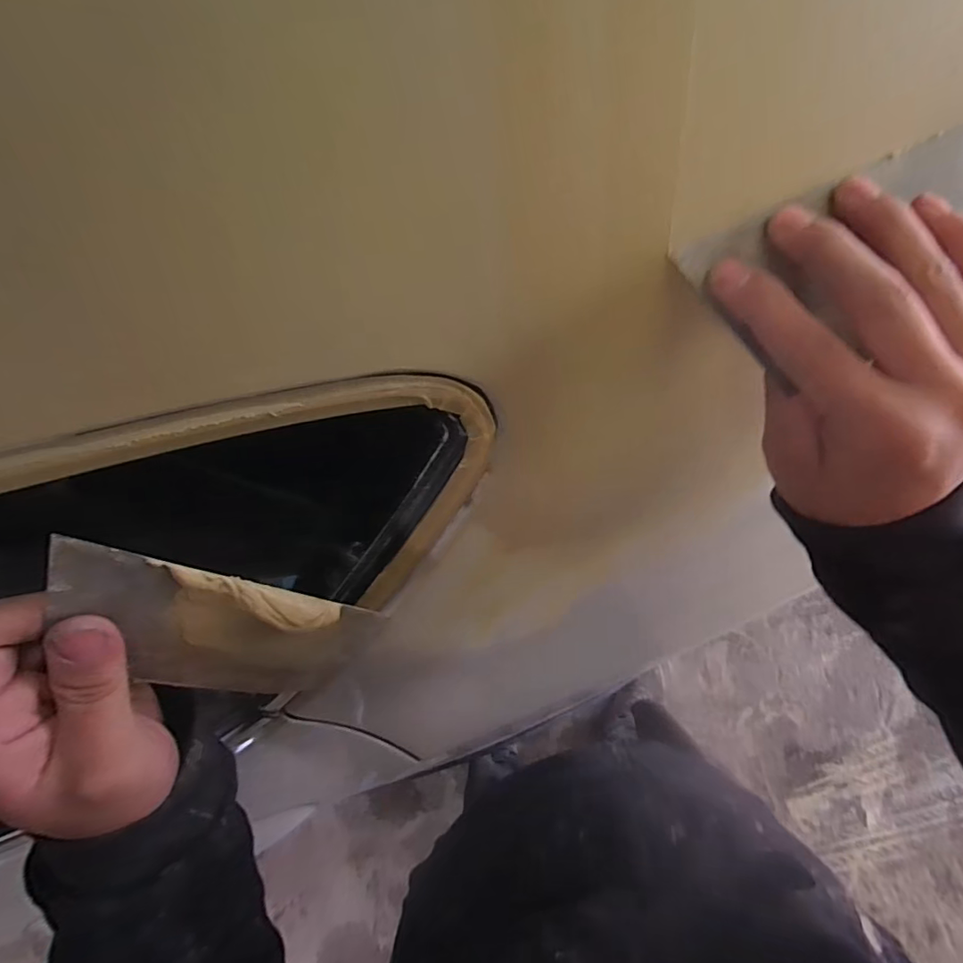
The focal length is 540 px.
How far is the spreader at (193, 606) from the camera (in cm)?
23.9
